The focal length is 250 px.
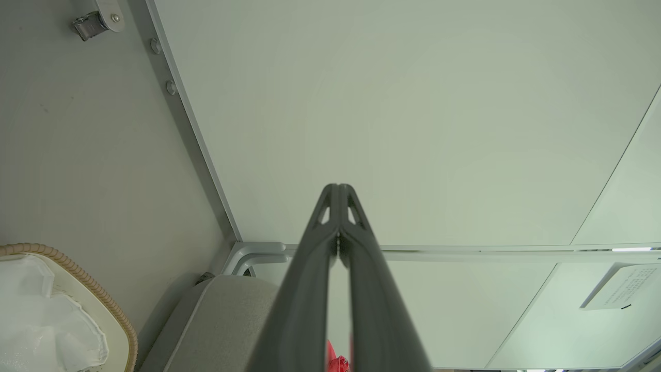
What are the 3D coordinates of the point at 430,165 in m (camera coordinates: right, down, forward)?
(0.242, -0.031, 0.618)

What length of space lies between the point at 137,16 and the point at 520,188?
2.933 feet

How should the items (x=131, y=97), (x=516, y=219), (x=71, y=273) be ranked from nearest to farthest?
(x=71, y=273) < (x=131, y=97) < (x=516, y=219)

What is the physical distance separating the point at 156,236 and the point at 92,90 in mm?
330

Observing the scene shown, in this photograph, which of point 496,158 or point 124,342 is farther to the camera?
point 496,158

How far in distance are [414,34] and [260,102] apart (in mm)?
373

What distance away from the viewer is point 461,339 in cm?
94.9

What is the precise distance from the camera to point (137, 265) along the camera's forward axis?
52.7 cm

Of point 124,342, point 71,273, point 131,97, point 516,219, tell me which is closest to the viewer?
point 71,273

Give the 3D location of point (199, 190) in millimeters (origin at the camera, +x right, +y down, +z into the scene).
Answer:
(-379, 35, 727)

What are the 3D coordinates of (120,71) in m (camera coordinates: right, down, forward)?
(-0.382, -0.194, 0.444)

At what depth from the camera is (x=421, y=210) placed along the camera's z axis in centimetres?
69.0

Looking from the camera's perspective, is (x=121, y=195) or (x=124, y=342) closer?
(x=124, y=342)

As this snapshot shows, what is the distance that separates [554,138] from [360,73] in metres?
0.424

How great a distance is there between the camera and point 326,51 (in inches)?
21.12

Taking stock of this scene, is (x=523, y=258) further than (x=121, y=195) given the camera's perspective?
Yes

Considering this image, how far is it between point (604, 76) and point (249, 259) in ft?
3.390

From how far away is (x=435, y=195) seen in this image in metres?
0.657

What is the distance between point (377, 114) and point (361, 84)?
0.075 m

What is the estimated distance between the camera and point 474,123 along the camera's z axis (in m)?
0.536

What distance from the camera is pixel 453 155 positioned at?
0.587m

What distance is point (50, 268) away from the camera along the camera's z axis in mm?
271

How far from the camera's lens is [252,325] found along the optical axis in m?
0.542
